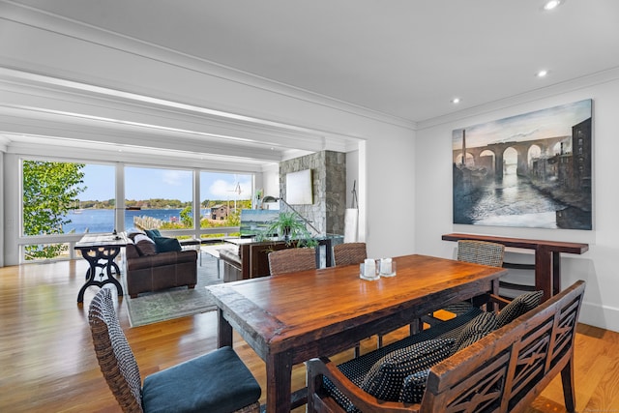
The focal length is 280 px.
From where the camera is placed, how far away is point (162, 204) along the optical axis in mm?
7543

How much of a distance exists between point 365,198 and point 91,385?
3.57m

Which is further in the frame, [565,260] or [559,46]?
[565,260]

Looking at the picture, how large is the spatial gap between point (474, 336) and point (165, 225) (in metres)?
7.82

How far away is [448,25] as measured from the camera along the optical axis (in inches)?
84.8

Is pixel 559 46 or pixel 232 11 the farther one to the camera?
pixel 559 46

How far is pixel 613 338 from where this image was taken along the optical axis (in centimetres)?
279

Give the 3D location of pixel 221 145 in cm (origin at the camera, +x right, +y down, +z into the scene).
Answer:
(-196, -135, 625)

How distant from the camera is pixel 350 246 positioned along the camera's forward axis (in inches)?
113

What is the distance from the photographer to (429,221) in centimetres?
457

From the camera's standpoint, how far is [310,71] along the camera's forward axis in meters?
2.85

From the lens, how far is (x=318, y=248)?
14.0 feet

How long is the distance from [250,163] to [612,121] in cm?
749

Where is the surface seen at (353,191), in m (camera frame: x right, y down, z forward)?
(0.88, -0.29, 5.61)

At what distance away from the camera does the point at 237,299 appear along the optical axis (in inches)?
64.6

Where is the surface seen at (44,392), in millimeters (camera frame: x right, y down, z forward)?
(-1885, 1323, 2008)

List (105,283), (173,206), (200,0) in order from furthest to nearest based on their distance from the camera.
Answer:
(173,206) > (105,283) > (200,0)

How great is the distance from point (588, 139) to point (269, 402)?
3983mm

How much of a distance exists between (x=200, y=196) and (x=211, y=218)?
711 mm

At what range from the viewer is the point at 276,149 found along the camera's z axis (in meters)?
6.63

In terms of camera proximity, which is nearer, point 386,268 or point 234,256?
point 386,268

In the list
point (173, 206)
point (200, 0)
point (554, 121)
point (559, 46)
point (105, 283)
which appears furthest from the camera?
point (173, 206)

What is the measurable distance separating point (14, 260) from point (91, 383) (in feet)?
19.5
